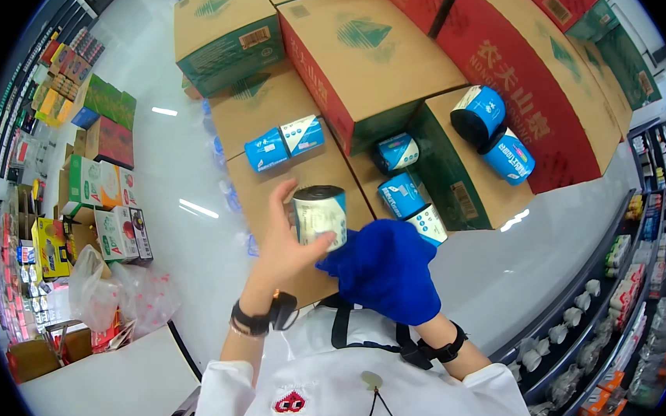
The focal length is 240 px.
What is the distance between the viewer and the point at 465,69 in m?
0.372

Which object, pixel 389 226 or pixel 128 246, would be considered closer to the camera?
pixel 389 226

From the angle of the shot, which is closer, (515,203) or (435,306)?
(435,306)

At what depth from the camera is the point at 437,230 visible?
0.455m

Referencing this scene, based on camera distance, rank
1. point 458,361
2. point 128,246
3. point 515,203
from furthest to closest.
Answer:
point 128,246 > point 515,203 > point 458,361

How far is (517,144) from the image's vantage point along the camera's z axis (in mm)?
289

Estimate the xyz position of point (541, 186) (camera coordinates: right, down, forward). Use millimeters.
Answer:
(396, -45, 327)

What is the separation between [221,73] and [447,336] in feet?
2.486

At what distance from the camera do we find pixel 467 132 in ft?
1.120

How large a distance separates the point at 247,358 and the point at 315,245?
0.706 feet

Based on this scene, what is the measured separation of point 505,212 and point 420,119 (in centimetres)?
24.2

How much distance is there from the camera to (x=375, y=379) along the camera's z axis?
0.249 m

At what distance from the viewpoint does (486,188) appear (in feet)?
1.156

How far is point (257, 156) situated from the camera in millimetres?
481

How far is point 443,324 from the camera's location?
0.988 feet

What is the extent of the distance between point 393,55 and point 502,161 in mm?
283

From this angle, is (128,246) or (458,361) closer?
(458,361)

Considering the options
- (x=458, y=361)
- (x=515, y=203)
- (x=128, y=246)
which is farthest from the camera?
(x=128, y=246)

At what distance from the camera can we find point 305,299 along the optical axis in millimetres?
499

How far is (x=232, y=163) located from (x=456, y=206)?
1.691 ft

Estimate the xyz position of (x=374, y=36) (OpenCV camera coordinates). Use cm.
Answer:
(8.1, -35.6, 39.6)

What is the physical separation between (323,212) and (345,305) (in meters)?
0.292

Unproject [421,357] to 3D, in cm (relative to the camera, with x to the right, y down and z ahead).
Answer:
(14.3, 24.4, 31.6)
